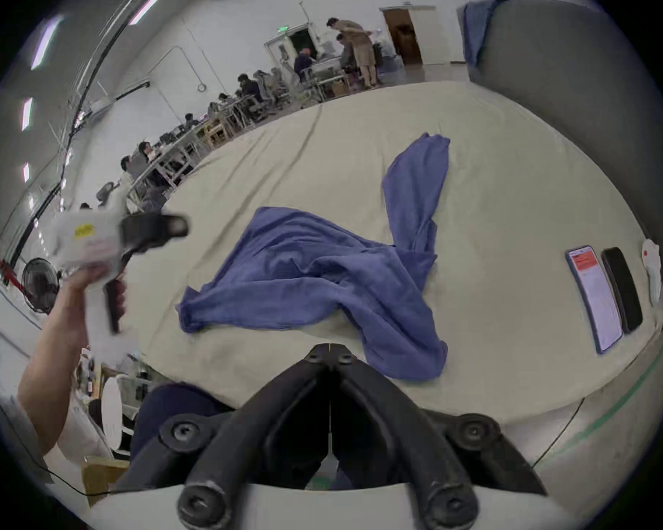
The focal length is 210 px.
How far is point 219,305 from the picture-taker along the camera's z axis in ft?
1.108

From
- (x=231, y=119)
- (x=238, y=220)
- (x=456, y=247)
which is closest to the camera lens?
(x=456, y=247)

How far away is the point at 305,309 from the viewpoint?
0.286 metres

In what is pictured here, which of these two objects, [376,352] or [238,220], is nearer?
[376,352]

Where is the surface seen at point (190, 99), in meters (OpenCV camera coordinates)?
(-5.151, -6.045, 4.880)

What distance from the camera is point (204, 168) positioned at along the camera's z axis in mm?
1054

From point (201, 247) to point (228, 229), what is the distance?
0.331 feet

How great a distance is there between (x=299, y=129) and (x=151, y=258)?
0.841m

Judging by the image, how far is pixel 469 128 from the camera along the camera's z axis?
430 mm

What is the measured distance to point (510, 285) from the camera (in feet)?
0.697

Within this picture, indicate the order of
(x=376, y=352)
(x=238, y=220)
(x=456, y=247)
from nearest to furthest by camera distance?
(x=376, y=352), (x=456, y=247), (x=238, y=220)

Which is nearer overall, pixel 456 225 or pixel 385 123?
pixel 456 225

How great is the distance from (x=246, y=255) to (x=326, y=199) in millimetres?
200

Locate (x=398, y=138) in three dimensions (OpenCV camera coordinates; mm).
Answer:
(187, -347, 490)

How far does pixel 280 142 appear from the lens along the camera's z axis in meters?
0.760

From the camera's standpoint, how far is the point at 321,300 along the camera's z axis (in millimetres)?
278

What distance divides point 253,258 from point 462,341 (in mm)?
352

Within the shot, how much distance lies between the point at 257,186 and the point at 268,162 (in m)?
0.153

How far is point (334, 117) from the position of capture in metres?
0.762

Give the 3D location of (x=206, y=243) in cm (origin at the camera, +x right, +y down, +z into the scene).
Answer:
(-34.4, -5.9, 50.6)

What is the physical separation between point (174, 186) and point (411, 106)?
6.343 ft

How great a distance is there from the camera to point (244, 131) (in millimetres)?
3950

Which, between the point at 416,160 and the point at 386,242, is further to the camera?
the point at 416,160
